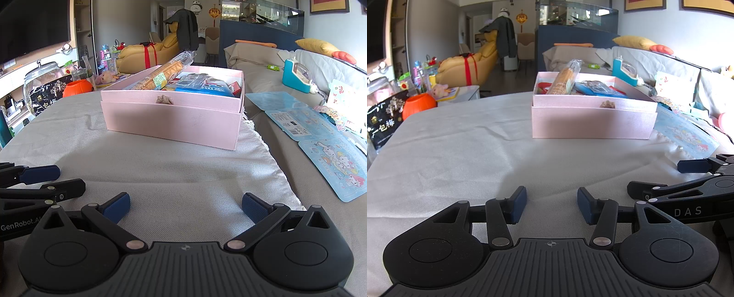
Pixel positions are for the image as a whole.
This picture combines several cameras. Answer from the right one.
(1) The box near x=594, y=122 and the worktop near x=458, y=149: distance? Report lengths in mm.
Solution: 203 mm.
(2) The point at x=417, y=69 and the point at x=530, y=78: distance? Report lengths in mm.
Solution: 2208 mm.
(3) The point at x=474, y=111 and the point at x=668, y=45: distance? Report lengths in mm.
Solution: 1601 mm.
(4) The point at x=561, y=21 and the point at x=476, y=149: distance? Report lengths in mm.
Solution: 2098 mm.
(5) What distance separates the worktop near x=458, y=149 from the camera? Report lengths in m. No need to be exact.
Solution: 0.23 m.
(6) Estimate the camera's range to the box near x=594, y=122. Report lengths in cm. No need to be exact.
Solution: 24 cm.
